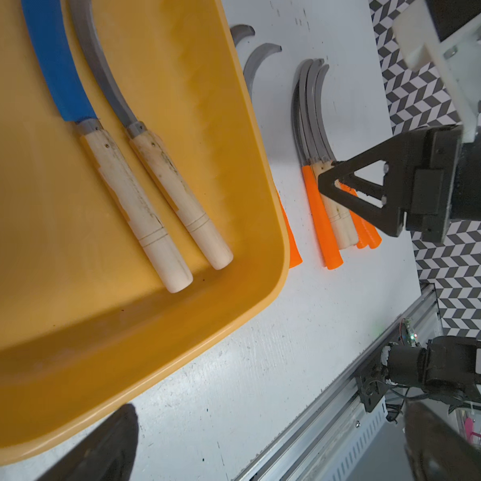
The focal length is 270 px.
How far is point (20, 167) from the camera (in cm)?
18.5
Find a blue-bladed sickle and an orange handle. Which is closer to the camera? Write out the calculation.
Blue-bladed sickle: at (43, 15), depth ≈ 19.1 cm
Orange handle: at (327, 241), depth ≈ 38.9 cm
Comparison: 19.1 < 38.9
Closer: blue-bladed sickle
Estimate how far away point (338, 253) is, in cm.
39.5
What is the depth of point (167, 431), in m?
0.24
